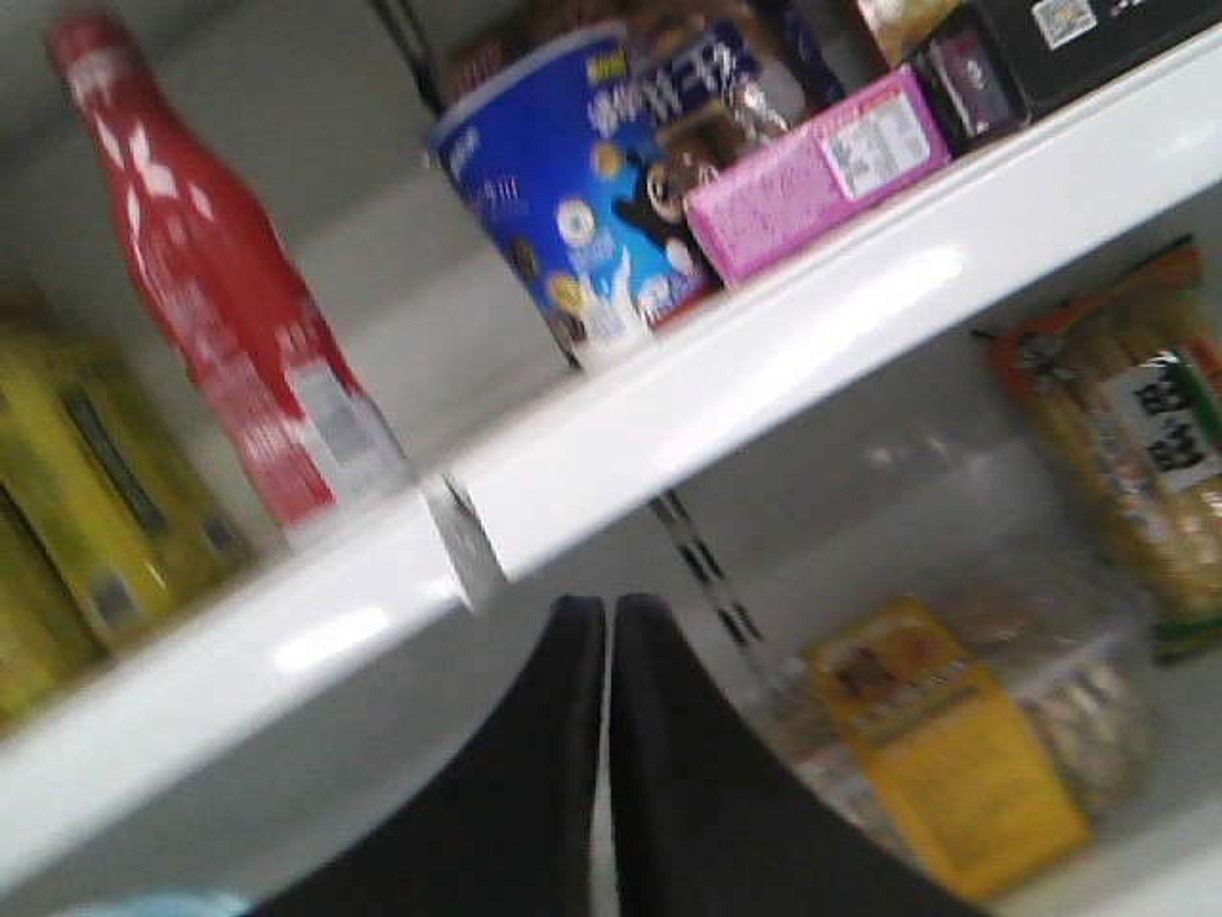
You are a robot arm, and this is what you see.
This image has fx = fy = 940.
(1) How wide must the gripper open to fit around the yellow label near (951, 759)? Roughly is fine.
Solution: 71 mm
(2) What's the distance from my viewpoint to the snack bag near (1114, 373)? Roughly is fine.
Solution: 529 mm
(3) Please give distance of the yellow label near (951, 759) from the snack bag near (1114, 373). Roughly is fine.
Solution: 247 mm
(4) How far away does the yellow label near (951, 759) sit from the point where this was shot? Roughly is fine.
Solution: 415 mm
